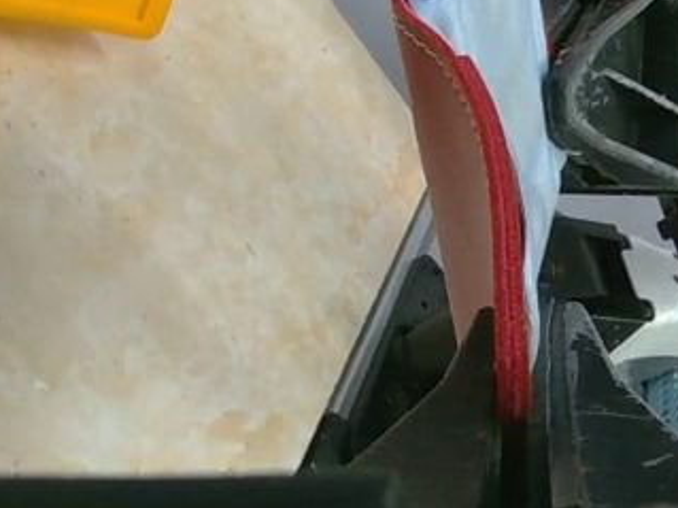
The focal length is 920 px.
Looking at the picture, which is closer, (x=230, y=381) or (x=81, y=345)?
(x=81, y=345)

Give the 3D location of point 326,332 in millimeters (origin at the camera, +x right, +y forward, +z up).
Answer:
(-5, 534, -44)

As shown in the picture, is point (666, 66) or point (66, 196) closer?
point (666, 66)

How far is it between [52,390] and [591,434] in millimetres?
317

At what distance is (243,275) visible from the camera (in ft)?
1.641

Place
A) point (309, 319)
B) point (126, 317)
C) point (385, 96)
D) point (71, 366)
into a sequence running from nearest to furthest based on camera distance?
point (71, 366) < point (126, 317) < point (309, 319) < point (385, 96)

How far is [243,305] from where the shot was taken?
490 millimetres

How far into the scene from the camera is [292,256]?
1.776 feet

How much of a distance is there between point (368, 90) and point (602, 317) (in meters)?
0.310

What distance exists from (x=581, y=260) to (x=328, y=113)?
0.776 ft

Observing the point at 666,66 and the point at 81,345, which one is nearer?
the point at 666,66

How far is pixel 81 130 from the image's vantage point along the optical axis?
455mm

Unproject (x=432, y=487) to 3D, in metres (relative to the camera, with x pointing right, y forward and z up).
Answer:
(0.009, 0.084, -0.021)

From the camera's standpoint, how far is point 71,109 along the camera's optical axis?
45.6 cm

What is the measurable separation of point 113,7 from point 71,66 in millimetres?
37

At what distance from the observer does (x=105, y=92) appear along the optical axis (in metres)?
0.479

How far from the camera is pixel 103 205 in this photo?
0.445 meters

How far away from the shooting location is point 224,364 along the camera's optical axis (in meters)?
0.460

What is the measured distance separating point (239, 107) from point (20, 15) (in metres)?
0.168

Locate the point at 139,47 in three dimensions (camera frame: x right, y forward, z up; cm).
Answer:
(-10.3, 51.5, 11.0)

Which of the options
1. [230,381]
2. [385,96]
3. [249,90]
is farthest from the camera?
[385,96]

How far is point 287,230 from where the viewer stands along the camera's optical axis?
0.546 meters

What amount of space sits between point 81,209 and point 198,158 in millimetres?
92
